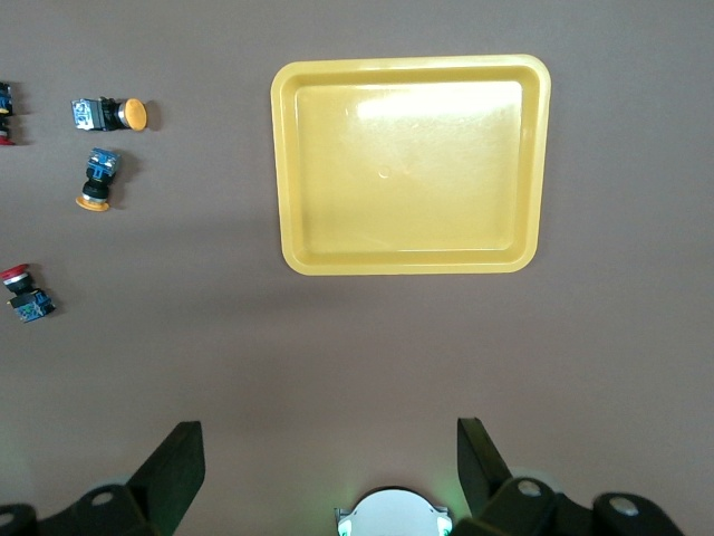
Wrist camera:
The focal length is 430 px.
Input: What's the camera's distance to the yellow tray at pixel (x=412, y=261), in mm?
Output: 575 millimetres
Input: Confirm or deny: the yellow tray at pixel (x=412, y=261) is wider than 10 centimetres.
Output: yes
